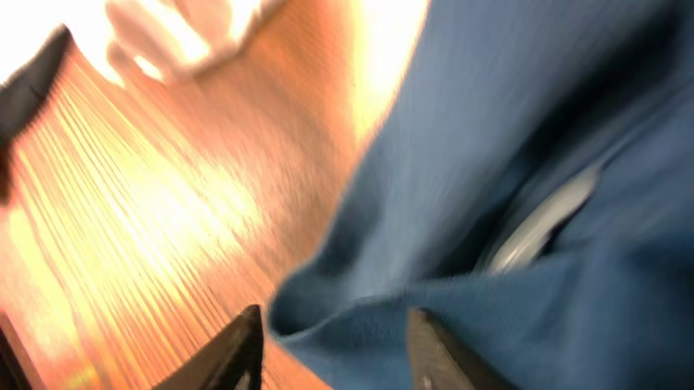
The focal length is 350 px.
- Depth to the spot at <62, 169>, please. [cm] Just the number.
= 26.2
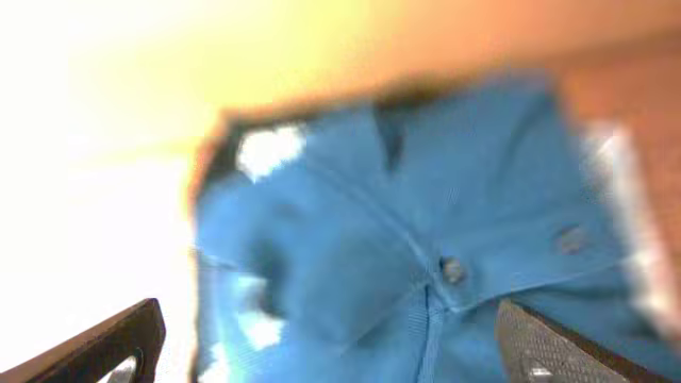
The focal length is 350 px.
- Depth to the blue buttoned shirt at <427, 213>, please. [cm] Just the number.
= 20.7
